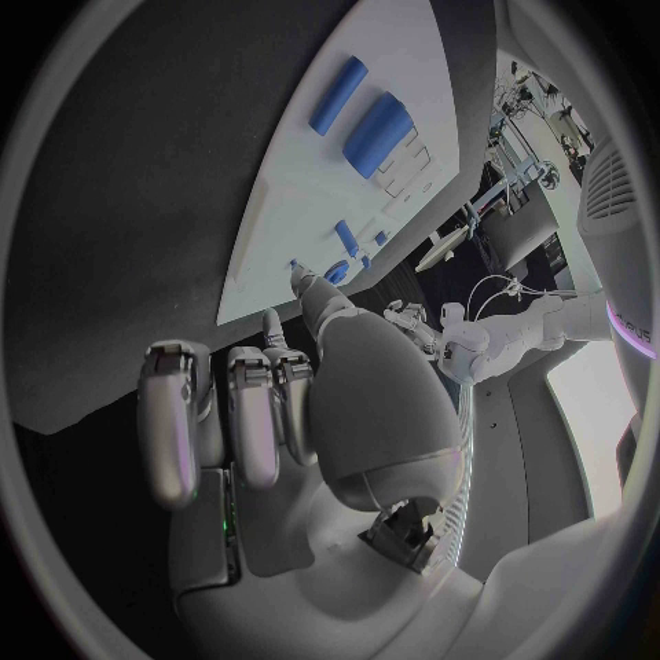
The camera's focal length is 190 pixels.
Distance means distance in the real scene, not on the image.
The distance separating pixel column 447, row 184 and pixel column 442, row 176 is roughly 99 millimeters.
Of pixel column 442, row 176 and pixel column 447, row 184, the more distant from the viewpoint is pixel column 447, row 184.
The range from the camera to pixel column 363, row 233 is 302 millimeters.
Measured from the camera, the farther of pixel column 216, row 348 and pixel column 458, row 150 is pixel column 216, row 348.
